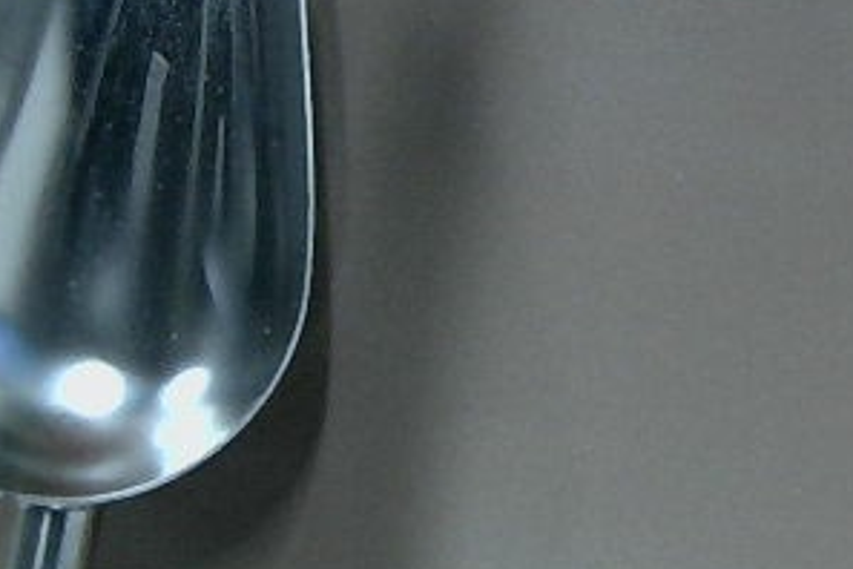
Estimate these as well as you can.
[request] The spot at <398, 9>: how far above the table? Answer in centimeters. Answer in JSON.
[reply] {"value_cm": 0.0}
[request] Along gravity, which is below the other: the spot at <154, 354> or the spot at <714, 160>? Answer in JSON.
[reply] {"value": "spot at <714, 160>"}
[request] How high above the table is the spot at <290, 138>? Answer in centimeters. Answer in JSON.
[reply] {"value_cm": 1.9}
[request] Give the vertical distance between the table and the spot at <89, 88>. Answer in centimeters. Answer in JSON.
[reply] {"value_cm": 2.6}
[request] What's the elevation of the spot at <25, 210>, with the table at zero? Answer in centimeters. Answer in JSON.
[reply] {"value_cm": 3.2}
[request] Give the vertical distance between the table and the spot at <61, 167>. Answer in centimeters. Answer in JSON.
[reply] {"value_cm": 2.9}
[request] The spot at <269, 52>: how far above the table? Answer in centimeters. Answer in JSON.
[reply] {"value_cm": 1.6}
